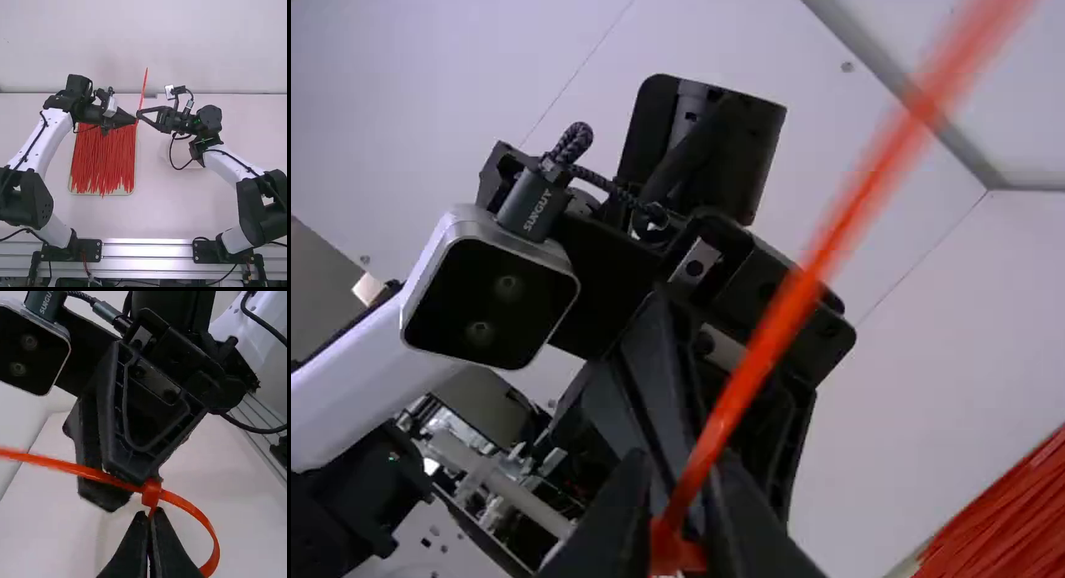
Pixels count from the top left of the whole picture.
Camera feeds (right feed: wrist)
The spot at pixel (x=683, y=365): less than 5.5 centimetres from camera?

Nope

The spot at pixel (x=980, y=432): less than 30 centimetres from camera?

Nope

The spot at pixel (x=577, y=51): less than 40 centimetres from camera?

Nope

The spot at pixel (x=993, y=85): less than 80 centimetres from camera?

Yep

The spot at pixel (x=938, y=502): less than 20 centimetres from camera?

Nope

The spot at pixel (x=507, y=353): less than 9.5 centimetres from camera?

Nope

